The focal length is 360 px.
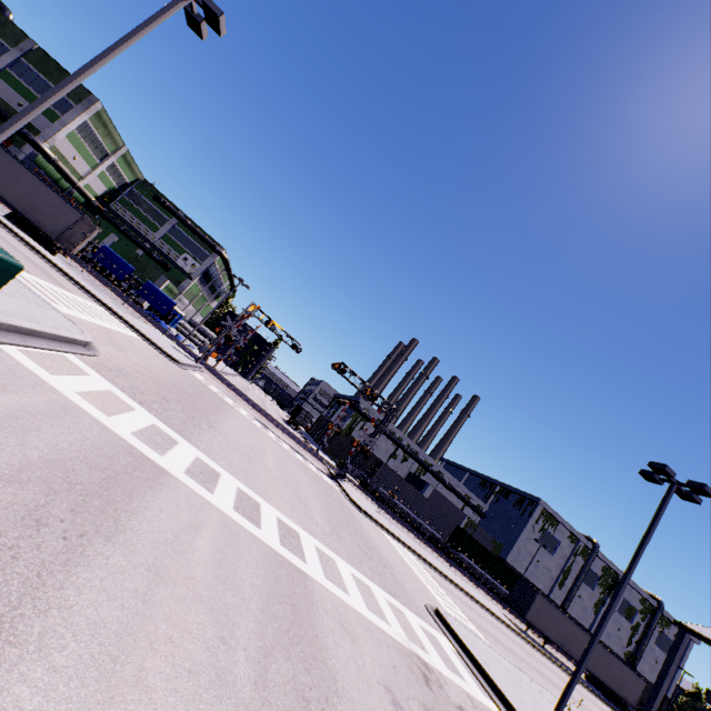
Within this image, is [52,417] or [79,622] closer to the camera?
[79,622]

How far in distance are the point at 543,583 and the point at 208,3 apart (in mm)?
72740

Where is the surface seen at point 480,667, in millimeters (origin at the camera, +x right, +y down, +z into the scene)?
(3812, 9505, 10844)

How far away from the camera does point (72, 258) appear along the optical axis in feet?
102

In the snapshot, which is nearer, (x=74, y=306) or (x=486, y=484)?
(x=74, y=306)

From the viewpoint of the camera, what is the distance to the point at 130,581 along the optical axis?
4023 mm

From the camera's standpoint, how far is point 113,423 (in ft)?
24.8

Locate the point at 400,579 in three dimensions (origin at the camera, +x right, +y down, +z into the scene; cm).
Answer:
(188, 936, 1486)

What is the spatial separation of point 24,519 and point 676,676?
96.7m

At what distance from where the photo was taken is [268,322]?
42.2m

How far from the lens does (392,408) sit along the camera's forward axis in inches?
1432

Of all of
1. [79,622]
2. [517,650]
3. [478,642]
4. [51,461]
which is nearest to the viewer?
[79,622]

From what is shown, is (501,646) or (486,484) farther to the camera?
(486,484)

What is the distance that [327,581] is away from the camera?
8484 mm

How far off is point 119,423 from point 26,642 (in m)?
5.74

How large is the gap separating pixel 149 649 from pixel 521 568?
65405 mm

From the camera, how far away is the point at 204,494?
7.74 metres

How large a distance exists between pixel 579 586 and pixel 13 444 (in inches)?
2846

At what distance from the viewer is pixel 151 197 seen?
55.9 m

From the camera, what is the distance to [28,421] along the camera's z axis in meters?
5.33

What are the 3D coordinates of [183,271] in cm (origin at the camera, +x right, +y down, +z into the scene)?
(-2576, -1259, 5334)

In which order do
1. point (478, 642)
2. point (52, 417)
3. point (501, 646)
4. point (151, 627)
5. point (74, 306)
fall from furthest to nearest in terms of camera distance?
point (501, 646) → point (74, 306) → point (478, 642) → point (52, 417) → point (151, 627)

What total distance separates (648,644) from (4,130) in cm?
9480
